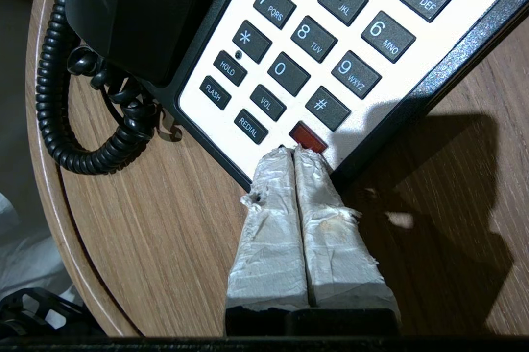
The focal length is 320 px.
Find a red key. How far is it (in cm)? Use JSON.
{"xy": [308, 137], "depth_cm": 12.5}
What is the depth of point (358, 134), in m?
0.12
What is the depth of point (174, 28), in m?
0.14
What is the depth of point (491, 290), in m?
0.14
